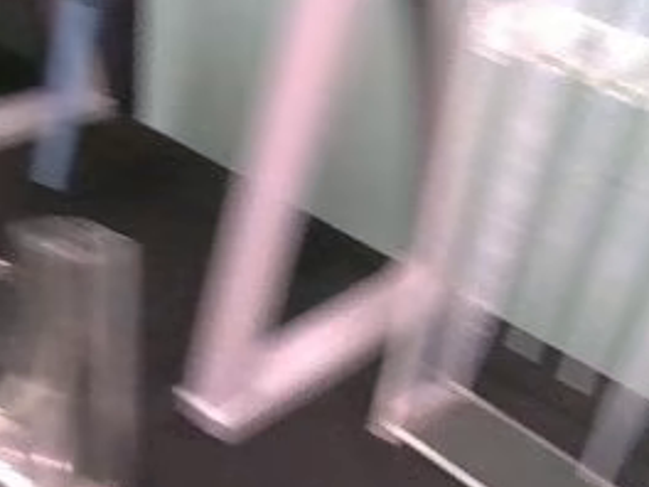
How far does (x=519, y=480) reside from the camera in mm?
399

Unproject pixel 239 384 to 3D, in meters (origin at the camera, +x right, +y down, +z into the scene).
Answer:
(-0.036, 0.060, 0.403)

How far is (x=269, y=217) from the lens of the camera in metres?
0.368

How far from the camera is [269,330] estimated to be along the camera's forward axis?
1.610 ft

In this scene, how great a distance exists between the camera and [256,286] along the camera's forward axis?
381 mm

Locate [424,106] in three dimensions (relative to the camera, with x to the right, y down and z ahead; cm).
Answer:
(4.2, -5.7, 42.8)

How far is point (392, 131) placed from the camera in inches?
35.30

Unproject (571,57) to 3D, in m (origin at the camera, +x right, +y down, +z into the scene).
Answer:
(0.077, -0.057, 0.319)

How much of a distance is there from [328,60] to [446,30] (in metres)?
0.075

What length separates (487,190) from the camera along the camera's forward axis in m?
0.362

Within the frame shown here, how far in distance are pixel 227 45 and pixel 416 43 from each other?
1.962 feet

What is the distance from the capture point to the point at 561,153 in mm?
761

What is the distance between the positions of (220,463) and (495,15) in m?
0.201

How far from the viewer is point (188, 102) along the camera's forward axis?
105.0 cm

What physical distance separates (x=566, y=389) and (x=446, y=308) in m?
0.102

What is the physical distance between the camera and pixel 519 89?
341 millimetres

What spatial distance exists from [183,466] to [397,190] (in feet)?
1.842

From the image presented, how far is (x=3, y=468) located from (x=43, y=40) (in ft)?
2.631
